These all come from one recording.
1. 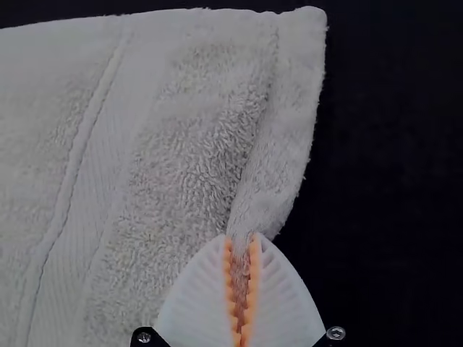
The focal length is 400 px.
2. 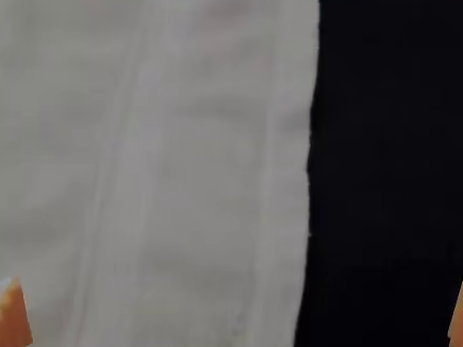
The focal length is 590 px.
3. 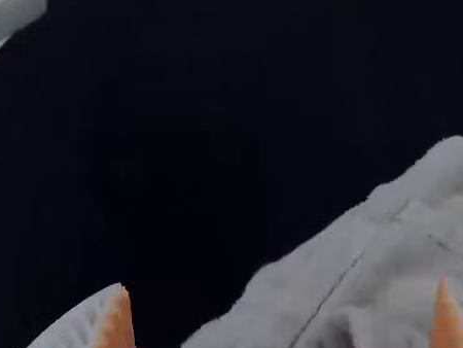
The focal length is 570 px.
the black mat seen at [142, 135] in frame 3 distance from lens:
30.6 cm
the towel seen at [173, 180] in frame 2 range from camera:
24.4 cm
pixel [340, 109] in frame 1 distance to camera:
14.7 cm
